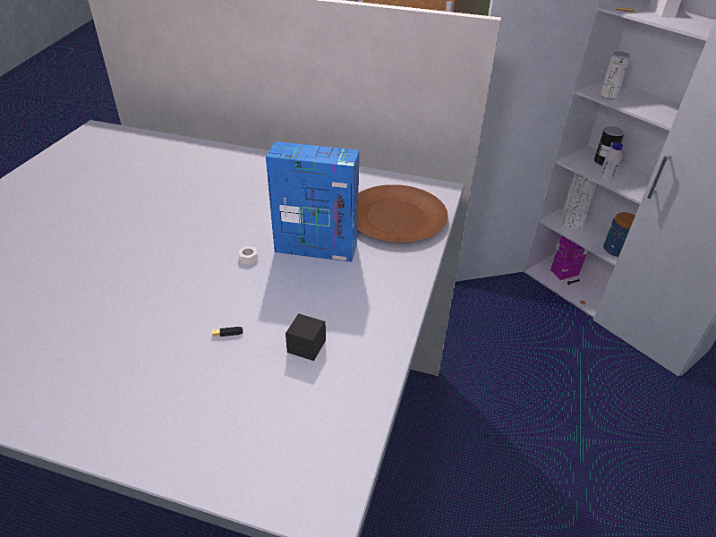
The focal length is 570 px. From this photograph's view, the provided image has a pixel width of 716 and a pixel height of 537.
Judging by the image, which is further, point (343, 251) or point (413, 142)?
point (413, 142)

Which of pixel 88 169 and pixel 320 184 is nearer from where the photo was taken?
pixel 320 184

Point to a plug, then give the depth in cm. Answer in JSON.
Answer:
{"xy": [227, 331], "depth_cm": 90.1}

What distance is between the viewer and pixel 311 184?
0.964 meters

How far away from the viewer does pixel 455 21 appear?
119.0cm

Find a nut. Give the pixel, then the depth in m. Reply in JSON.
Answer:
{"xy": [248, 255], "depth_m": 1.040}

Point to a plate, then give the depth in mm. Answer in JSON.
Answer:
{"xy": [400, 213], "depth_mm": 1178}

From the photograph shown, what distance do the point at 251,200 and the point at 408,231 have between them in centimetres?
34.8

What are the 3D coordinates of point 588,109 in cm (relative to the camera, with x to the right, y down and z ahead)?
(79.1, -54.5, 194.2)

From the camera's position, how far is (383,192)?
122.4 cm

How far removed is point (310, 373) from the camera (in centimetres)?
85.3

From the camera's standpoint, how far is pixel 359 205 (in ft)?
3.887

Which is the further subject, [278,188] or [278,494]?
[278,188]

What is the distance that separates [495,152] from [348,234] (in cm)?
106.2

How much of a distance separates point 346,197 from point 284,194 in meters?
0.111

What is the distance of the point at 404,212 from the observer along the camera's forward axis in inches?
46.51

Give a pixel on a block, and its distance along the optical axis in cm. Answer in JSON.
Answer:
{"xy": [305, 336], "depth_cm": 84.8}

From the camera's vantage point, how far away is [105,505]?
5.009 feet

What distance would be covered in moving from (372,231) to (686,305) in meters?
1.225

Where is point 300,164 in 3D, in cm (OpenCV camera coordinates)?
(-9.6, -17.4, 94.2)

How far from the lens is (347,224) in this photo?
1004 mm
